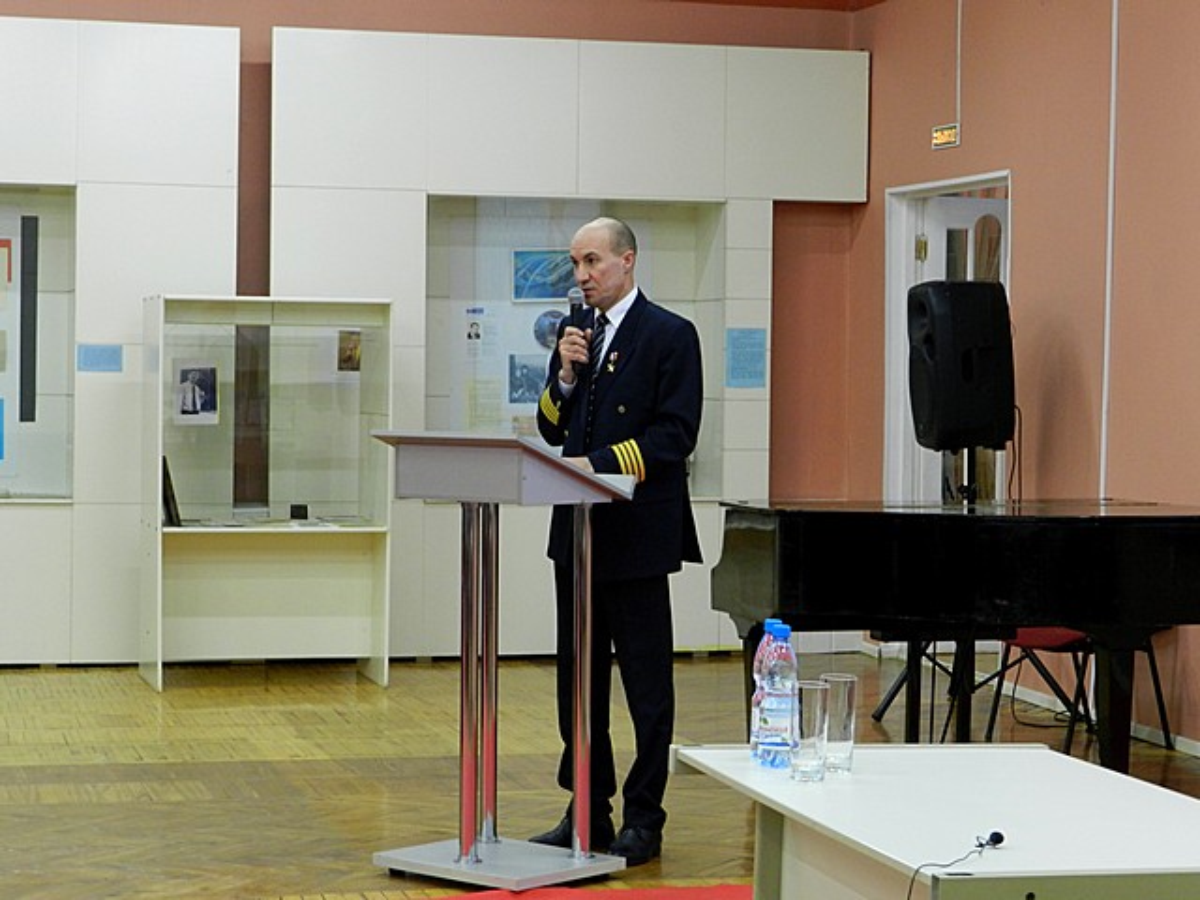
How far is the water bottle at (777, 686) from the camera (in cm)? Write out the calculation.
Endpoints: (778, 622), (773, 768)
Real size ~ 22.7 cm
Apparent size = sqrt((778 - 773)**2 + (768 - 622)**2) = 146 px
Focal length ~ 2630 px
Distance = focal length * real size / apparent size = 2630 * 22.7 / 146 = 408.9 cm
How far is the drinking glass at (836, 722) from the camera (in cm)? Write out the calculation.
Endpoints: (838, 672), (838, 772)
Real size ~ 15.2 cm
Apparent size = 772 - 672 = 100 px
Distance = focal length * real size / apparent size = 2630 * 15.2 / 100 = 399.8 cm
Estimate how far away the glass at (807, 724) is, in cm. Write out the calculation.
Endpoints: (811, 679), (808, 781)
Real size ~ 15.2 cm
Apparent size = sqrt((811 - 808)**2 + (781 - 679)**2) = 102 px
Distance = focal length * real size / apparent size = 2630 * 15.2 / 102 = 391.9 cm
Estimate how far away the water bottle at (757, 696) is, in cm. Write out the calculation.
Endpoints: (776, 618), (752, 756)
Real size ~ 22.1 cm
Apparent size = sqrt((776 - 752)**2 + (756 - 618)**2) = 140 px
Distance = focal length * real size / apparent size = 2630 * 22.1 / 140 = 415.2 cm
